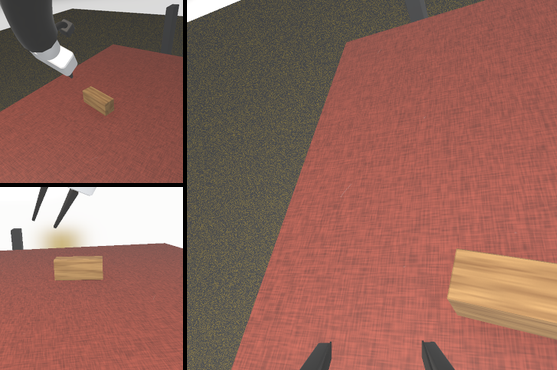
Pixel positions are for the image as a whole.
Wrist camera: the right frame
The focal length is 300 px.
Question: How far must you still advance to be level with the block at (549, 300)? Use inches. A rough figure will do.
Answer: 2

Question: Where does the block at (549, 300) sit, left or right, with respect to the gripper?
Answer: right

